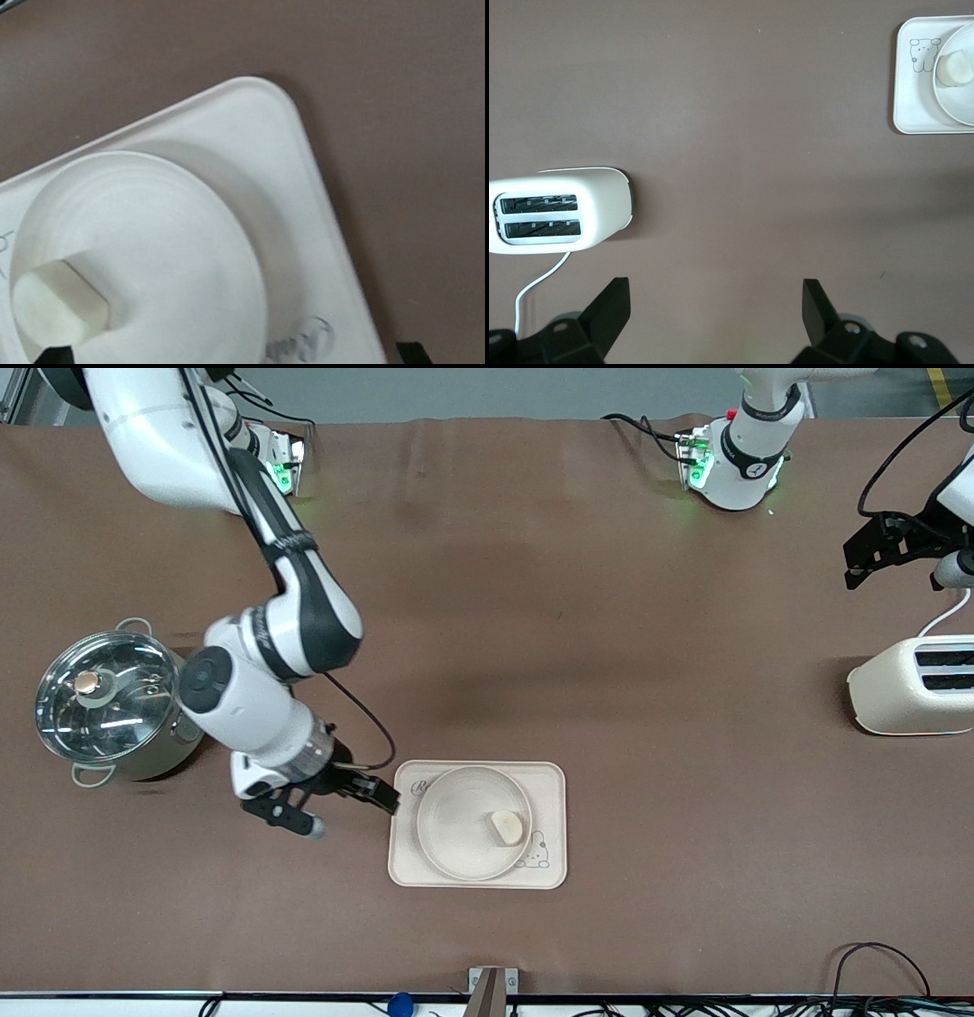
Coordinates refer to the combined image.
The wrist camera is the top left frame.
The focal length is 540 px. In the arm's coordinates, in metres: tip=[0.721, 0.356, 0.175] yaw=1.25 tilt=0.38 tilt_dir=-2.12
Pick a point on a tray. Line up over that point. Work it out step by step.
Tray: pixel (296, 170)
Going straight down, the gripper lands at: (355, 245)
Offset right in the image ≈ -0.036 m
Offset up in the image ≈ 0.045 m
Image right, in the arm's axes = (cos(yaw), sin(yaw)) = (cos(1.25), sin(1.25)) = (0.315, 0.949)
Image up, in the arm's axes = (-sin(yaw), cos(yaw)) = (-0.949, 0.315)
Move = offset right · image right + offset up · image up = -0.036 · (0.315, 0.949) + 0.045 · (-0.949, 0.315) = (-0.054, -0.020) m
Goal = tip + move = (0.721, 0.356) + (-0.054, -0.020) = (0.667, 0.336) m
Length of the move = √((-0.054)² + (-0.020)²) = 0.058 m
Lined up before moving (within 0.02 m)? 0.058 ≥ 0.02, so no
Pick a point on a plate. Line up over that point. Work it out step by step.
Plate: pixel (172, 281)
Going straight down, the gripper lands at: (355, 245)
Offset right in the image ≈ -0.126 m
Offset up in the image ≈ -0.031 m
Image right, in the arm's axes = (cos(yaw), sin(yaw)) = (cos(1.25), sin(1.25)) = (0.315, 0.949)
Image up, in the arm's axes = (-sin(yaw), cos(yaw)) = (-0.949, 0.315)
Move = offset right · image right + offset up · image up = -0.126 · (0.315, 0.949) + (-0.031) · (-0.949, 0.315) = (-0.010, -0.129) m
Goal = tip + move = (0.721, 0.356) + (-0.010, -0.129) = (0.711, 0.227) m
Length of the move = √((-0.010)² + (-0.129)²) = 0.129 m
Lined up before moving (within 0.02 m)? 0.129 ≥ 0.02, so no
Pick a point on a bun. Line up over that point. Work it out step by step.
Bun: pixel (59, 302)
Going straight down, the gripper lands at: (355, 245)
Offset right in the image ≈ -0.186 m
Offset up in the image ≈ -0.040 m
Image right, in the arm's axes = (cos(yaw), sin(yaw)) = (cos(1.25), sin(1.25)) = (0.315, 0.949)
Image up, in the arm's axes = (-sin(yaw), cos(yaw)) = (-0.949, 0.315)
Move = offset right · image right + offset up · image up = -0.186 · (0.315, 0.949) + (-0.040) · (-0.949, 0.315) = (-0.021, -0.189) m
Goal = tip + move = (0.721, 0.356) + (-0.021, -0.189) = (0.700, 0.167) m
Length of the move = √((-0.021)² + (-0.189)²) = 0.190 m
Lined up before moving (within 0.02 m)? 0.190 ≥ 0.02, so no
